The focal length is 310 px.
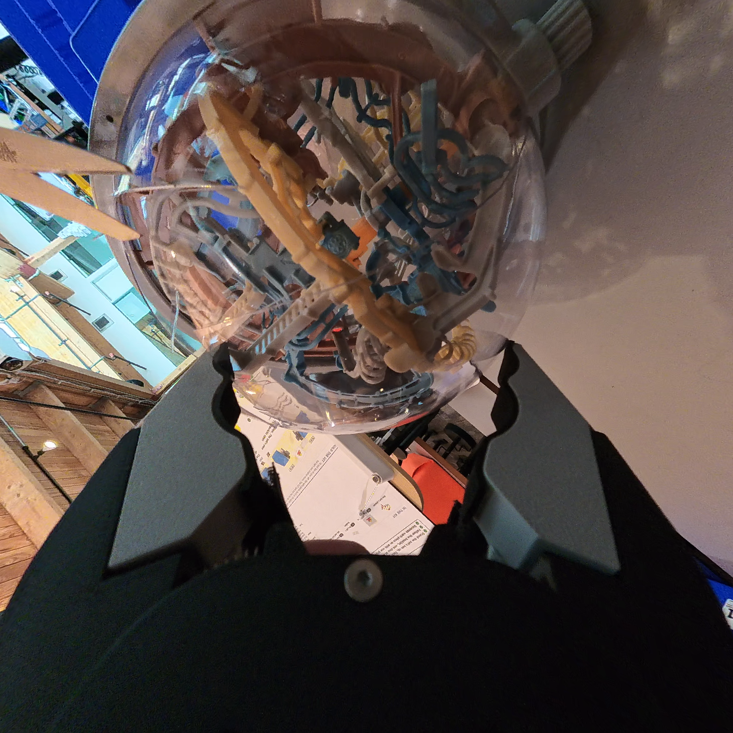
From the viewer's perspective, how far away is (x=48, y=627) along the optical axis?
47 millimetres

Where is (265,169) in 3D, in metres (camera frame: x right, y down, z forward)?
(-0.027, -0.052, 0.081)

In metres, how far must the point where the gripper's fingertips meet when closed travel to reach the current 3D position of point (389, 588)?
0.12

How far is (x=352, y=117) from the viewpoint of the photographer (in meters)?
0.08

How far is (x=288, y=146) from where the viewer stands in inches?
3.30

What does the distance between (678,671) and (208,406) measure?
0.11 metres

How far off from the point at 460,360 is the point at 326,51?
0.320ft

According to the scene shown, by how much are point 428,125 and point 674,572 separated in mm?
109

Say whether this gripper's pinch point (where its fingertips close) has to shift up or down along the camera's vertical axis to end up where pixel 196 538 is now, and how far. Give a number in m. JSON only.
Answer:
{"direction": "down", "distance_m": 0.048}

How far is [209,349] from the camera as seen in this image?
11.4 cm

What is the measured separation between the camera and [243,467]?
0.07 metres

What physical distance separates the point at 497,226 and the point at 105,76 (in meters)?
0.13

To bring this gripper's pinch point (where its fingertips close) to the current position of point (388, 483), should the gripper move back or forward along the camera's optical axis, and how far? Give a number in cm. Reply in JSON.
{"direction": "forward", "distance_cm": 23.0}

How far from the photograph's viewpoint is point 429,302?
0.09 metres

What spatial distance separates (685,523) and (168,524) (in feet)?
1.52

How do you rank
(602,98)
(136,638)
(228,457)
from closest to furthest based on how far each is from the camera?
(136,638) → (228,457) → (602,98)

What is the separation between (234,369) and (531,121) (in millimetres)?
130

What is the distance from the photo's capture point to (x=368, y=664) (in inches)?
1.61

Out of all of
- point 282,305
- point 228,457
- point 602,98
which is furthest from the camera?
point 602,98

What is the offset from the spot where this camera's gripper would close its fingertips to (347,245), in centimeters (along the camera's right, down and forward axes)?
(-0.5, -1.8, -6.6)

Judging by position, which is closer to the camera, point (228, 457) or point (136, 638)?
point (136, 638)

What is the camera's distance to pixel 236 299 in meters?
0.10

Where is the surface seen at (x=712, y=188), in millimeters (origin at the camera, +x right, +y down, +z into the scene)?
(142, -73, 126)

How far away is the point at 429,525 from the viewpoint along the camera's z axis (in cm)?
37.6

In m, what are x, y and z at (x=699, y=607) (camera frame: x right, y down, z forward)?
(0.054, 0.039, 0.049)

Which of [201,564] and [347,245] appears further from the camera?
[347,245]

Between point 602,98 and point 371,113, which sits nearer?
point 371,113
